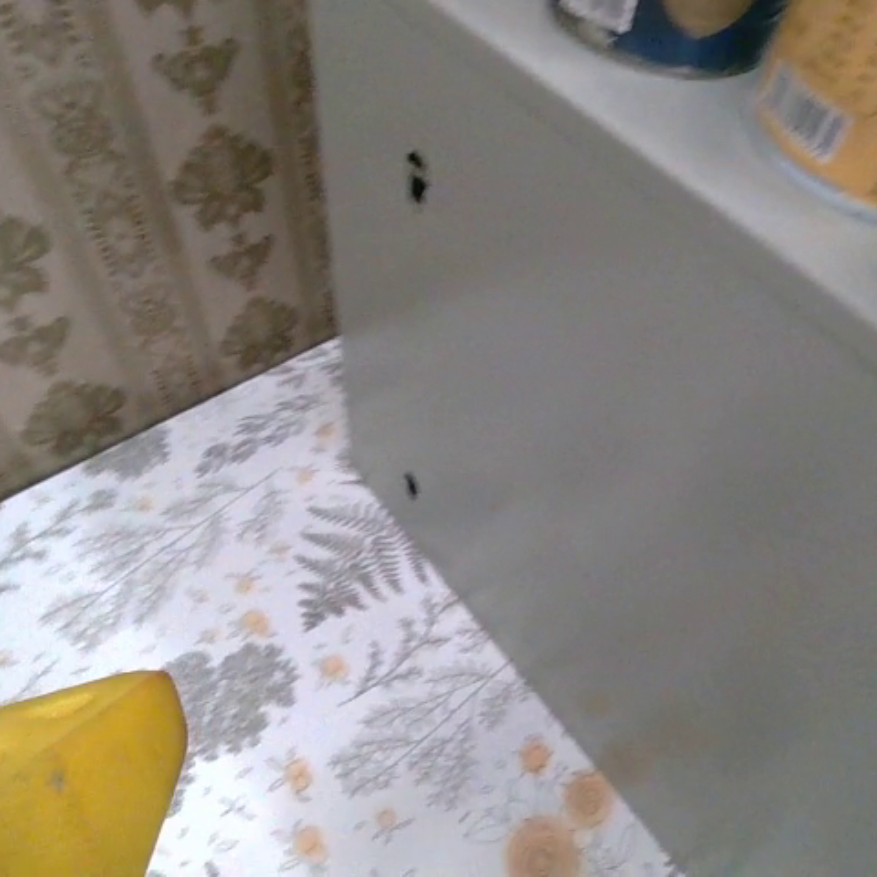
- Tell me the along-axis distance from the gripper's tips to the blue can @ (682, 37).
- 6.1 in
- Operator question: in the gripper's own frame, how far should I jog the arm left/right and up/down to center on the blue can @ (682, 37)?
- 1.6 in to the right / 3.4 in up
